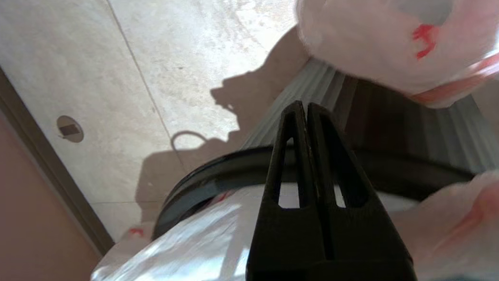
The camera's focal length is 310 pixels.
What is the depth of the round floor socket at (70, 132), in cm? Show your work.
Actual size ≈ 5.5 cm
Opposite edges: (65, 116), (74, 142)
Size in pixels = √((74 − 65)² + (142 − 116)²) = 28 px
Depth = focal length × actual size ÷ size in pixels = 310 × 5.5 ÷ 28 = 60.9 cm
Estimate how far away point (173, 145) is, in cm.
53.7
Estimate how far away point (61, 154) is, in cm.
63.9
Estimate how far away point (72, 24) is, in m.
0.472
